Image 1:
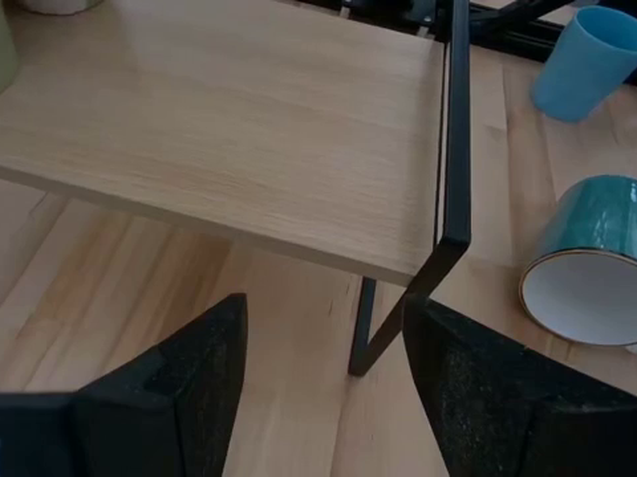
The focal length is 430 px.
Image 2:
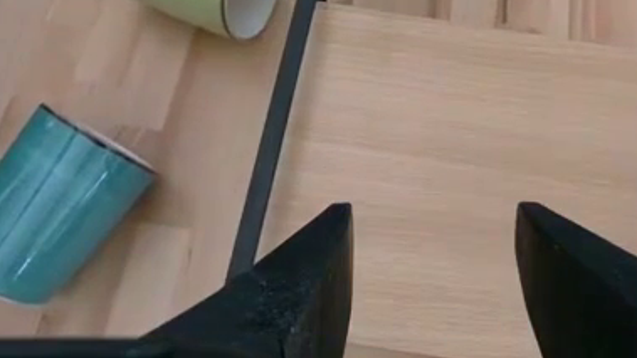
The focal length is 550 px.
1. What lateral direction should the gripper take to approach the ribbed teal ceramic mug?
left
